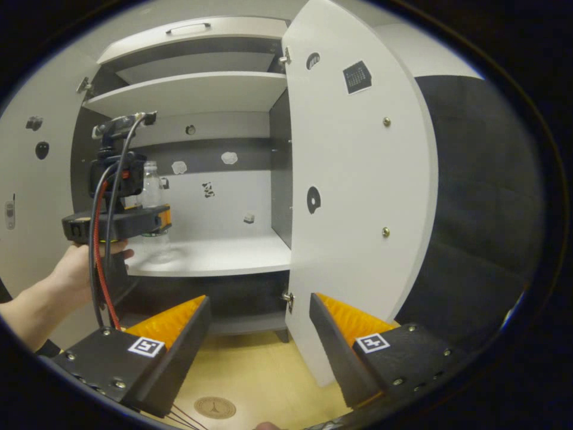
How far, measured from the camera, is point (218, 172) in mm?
537

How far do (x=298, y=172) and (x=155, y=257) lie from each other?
0.359 m

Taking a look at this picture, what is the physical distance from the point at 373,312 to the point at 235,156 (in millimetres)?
560

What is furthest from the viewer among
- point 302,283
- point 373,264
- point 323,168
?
point 302,283

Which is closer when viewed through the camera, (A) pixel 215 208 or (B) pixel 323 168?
(B) pixel 323 168

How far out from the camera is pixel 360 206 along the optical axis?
0.568 feet

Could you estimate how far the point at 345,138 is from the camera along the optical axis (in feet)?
0.592

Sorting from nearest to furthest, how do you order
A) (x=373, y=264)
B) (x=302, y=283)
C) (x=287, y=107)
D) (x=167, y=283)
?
(x=373, y=264), (x=302, y=283), (x=287, y=107), (x=167, y=283)

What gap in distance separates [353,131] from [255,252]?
0.344m

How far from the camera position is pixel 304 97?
248 millimetres

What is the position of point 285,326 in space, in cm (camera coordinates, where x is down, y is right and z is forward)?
(31.8, 0.8, 40.2)

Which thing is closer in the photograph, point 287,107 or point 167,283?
point 287,107

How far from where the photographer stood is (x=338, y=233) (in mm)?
214

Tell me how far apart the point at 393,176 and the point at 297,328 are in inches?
14.46

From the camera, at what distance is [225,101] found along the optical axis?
428 mm

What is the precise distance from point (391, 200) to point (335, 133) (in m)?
0.114

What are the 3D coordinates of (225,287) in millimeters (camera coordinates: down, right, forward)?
(260, -184, 536)

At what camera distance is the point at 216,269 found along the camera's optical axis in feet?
1.057

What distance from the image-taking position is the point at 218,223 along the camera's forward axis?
565 millimetres

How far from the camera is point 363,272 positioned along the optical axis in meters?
0.168

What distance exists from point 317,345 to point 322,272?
15.5cm

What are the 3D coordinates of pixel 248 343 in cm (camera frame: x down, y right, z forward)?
(43.2, -9.5, 43.2)
